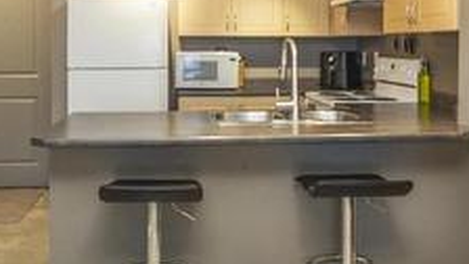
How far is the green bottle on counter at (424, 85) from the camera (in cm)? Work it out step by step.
Edges: (425, 61), (424, 104)
Physical size ≈ 25.5 cm
Size in pixels = √((425 − 424)² + (104 − 61)²) = 43 px
Focal length ≈ 600 px
Distance from the camera = focal length × physical size ÷ size in pixels = 600 × 25.5 ÷ 43 = 355.8 cm
